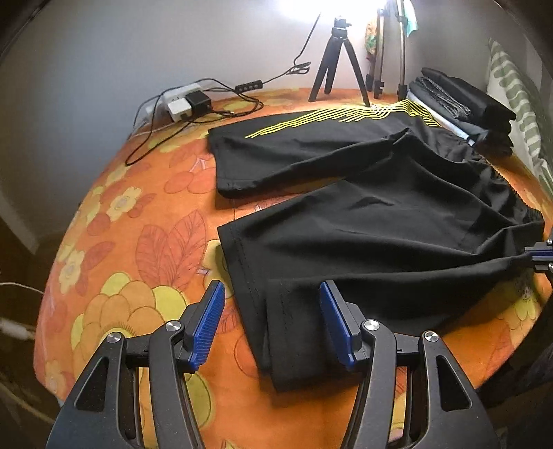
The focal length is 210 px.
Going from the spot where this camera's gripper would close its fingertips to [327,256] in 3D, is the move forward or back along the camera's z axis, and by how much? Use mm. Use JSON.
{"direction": "forward", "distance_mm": 21}

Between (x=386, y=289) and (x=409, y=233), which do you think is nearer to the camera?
(x=386, y=289)

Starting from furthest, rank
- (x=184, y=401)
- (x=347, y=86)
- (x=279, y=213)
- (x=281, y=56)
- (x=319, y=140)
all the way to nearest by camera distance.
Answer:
(x=347, y=86) → (x=281, y=56) → (x=319, y=140) → (x=279, y=213) → (x=184, y=401)

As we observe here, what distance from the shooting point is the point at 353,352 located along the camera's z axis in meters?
0.064

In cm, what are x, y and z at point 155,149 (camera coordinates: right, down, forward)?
(-22.5, -15.3, 33.8)

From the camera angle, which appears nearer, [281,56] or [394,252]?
[394,252]

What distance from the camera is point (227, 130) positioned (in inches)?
12.25

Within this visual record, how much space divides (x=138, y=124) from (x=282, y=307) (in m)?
0.566

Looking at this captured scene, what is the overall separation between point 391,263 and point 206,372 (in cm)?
15.1

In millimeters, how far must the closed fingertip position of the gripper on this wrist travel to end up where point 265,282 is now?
15

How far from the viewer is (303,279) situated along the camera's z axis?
0.457 feet

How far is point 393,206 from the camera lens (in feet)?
0.583

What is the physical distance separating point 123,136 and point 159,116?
0.193 metres

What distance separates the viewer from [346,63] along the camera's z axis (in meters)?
0.415

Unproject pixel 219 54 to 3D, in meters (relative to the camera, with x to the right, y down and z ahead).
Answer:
(-0.130, -0.423, 0.368)

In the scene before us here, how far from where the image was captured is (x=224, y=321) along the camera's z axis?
13.4 centimetres

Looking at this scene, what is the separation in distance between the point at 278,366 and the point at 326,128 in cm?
30.9

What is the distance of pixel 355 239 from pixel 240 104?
0.418 metres

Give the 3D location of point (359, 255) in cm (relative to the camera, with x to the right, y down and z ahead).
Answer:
(6.4, 1.9, 14.6)

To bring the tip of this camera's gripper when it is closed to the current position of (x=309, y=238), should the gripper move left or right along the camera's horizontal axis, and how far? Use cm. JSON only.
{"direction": "right", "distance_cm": 2.7}

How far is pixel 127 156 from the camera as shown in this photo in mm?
355

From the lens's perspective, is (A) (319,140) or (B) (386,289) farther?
(A) (319,140)

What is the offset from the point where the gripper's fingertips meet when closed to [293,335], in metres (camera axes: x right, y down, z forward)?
(0.013, 0.029, -0.015)

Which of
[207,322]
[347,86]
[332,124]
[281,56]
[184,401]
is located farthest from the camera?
[347,86]

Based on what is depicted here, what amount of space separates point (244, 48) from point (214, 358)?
22.69 inches

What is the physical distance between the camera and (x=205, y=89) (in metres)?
0.432

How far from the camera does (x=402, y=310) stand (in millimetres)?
115
